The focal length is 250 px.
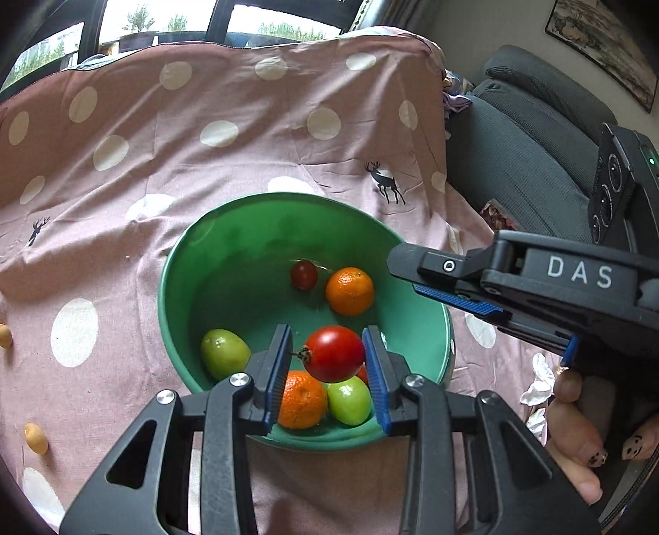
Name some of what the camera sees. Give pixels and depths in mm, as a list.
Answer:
- green fruit [349, 400]: 158 mm
- small dark red fruit [304, 275]: 237 mm
- red tomato [335, 353]: 106 mm
- pink cloth [231, 173]: 335 mm
- green bowl [194, 264]: 170 mm

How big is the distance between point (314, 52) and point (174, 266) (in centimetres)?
55.4

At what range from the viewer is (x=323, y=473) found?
140 mm

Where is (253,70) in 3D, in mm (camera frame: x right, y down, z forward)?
(-154, -399, 375)

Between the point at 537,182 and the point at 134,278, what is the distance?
0.799 metres

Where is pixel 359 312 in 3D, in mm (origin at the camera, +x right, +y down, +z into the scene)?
(27, 40, 230)

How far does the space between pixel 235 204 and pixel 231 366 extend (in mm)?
124

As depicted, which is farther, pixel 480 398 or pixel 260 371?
pixel 260 371

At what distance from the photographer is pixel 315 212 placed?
0.234 meters

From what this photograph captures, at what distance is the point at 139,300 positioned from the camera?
0.166 meters

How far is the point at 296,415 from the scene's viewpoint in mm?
142

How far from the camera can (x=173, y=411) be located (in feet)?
0.187

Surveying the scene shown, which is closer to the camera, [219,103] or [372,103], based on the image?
[219,103]

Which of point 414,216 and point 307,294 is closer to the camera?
point 307,294

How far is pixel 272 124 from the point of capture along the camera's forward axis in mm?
405

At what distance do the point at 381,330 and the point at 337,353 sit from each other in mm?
140

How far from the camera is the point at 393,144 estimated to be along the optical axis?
0.456 metres

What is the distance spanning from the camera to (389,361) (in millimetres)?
90
